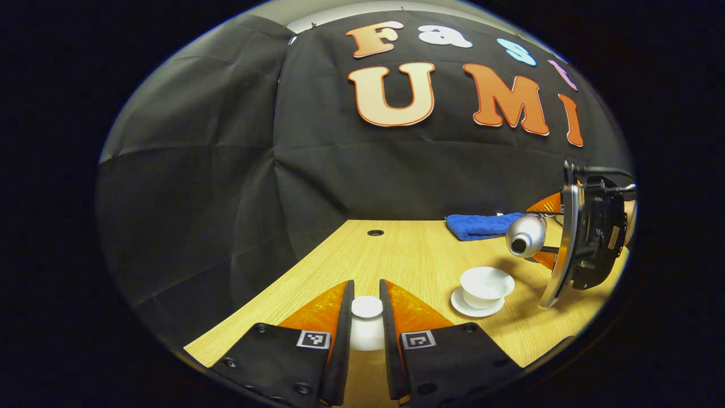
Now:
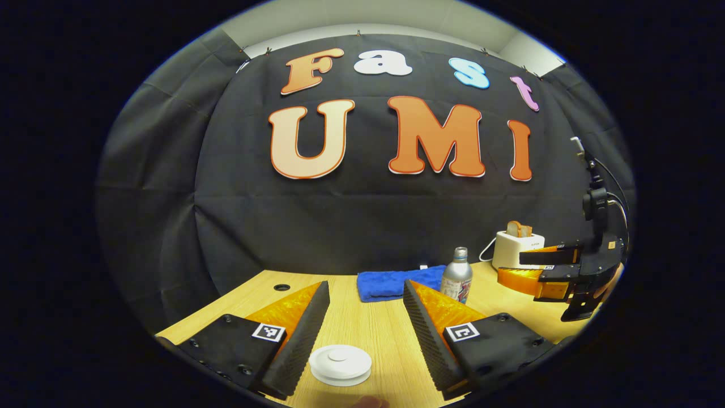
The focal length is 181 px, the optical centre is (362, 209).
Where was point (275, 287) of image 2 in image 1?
[368, 233]
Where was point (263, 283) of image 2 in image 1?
[353, 231]
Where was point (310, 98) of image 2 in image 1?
[386, 60]
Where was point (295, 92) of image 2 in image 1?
[369, 55]
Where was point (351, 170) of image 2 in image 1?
[440, 120]
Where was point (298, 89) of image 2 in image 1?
[372, 53]
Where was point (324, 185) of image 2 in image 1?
[415, 131]
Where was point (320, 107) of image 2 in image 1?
[402, 67]
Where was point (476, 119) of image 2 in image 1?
[536, 89]
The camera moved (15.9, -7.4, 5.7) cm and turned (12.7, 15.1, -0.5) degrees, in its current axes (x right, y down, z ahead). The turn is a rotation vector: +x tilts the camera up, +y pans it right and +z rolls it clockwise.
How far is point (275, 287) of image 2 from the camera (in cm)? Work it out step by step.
In image 1: (368, 233)
Lens distortion: too large to triangulate
Depth: about 50.6 cm
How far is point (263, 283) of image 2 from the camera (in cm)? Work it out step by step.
In image 1: (353, 231)
Lens distortion: too large to triangulate
Depth: about 52.3 cm
